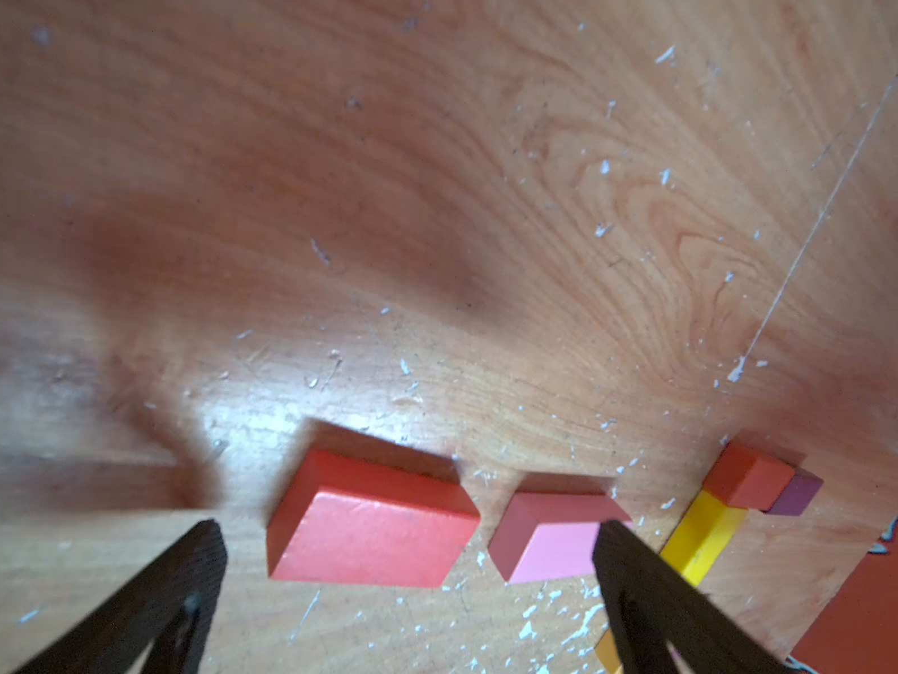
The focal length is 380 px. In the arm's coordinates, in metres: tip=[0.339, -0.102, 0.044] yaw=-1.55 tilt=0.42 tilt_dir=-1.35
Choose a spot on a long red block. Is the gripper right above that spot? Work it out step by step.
Long red block: pixel (368, 524)
Going straight down, the gripper lands at: (388, 500)
Error right in the picture ≈ -0.006 m
Error up in the picture ≈ -0.006 m
Picture right, in the arm's axes = (cos(yaw), sin(yaw)) = (cos(-1.55), sin(-1.55)) = (0.021, -1.000)
Picture up, in the arm's axes = (-sin(yaw), cos(yaw)) = (1.000, 0.021)
Move = error right × picture right + error up × picture up = -0.006 × (0.021, -1.000) + (-0.006) × (1.000, 0.021) = (-0.006, 0.006) m
Goal = tip + move = (0.339, -0.102) + (-0.006, 0.006) = (0.333, -0.096) m
Distance to move = √((-0.006)² + 0.006²) = 0.008 m
Lined up (within 0.02 m)? 0.008 < 0.02, so yes
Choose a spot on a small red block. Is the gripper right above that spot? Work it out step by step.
Small red block: pixel (749, 477)
Going straight down, the gripper lands at: (388, 500)
Error right in the picture ≈ 0.202 m
Error up in the picture ≈ -0.064 m, ignoring height (the point only appears above the landing spot because of the viewpoint)
Picture right, in the arm's axes = (cos(yaw), sin(yaw)) = (cos(-1.55), sin(-1.55)) = (0.021, -1.000)
Picture up, in the arm's axes = (-sin(yaw), cos(yaw)) = (1.000, 0.021)
Move = error right × picture right + error up × picture up = 0.202 × (0.021, -1.000) + (-0.064) × (1.000, 0.021) = (-0.060, -0.203) m
Goal = tip + move = (0.339, -0.102) + (-0.060, -0.203) = (0.279, -0.305) m
Distance to move = √((-0.060)² + (-0.203)²) = 0.212 m
Lined up (within 0.02 m)? 0.212 ≥ 0.02, so no
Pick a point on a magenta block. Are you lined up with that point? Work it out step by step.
Magenta block: pixel (545, 536)
Going straight down, the gripper lands at: (388, 500)
Error right in the picture ≈ 0.061 m
Error up in the picture ≈ -0.039 m
Picture right, in the arm's axes = (cos(yaw), sin(yaw)) = (cos(-1.55), sin(-1.55)) = (0.021, -1.000)
Picture up, in the arm's axes = (-sin(yaw), cos(yaw)) = (1.000, 0.021)
Move = error right × picture right + error up × picture up = 0.061 × (0.021, -1.000) + (-0.039) × (1.000, 0.021) = (-0.038, -0.062) m
Goal = tip + move = (0.339, -0.102) + (-0.038, -0.062) = (0.301, -0.164) m
Distance to move = √((-0.038)² + (-0.062)²) = 0.073 m
Lined up (within 0.02 m)? 0.073 ≥ 0.02, so no
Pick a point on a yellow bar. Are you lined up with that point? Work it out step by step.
Yellow bar: pixel (711, 522)
Going straight down, the gripper lands at: (388, 500)
Error right in the picture ≈ 0.188 m
Error up in the picture ≈ -0.091 m
Picture right, in the arm's axes = (cos(yaw), sin(yaw)) = (cos(-1.55), sin(-1.55)) = (0.021, -1.000)
Picture up, in the arm's axes = (-sin(yaw), cos(yaw)) = (1.000, 0.021)
Move = error right × picture right + error up × picture up = 0.188 × (0.021, -1.000) + (-0.091) × (1.000, 0.021) = (-0.087, -0.190) m
Goal = tip + move = (0.339, -0.102) + (-0.087, -0.190) = (0.252, -0.292) m
Distance to move = √((-0.087)² + (-0.190)²) = 0.209 m
Lined up (within 0.02 m)? 0.209 ≥ 0.02, so no
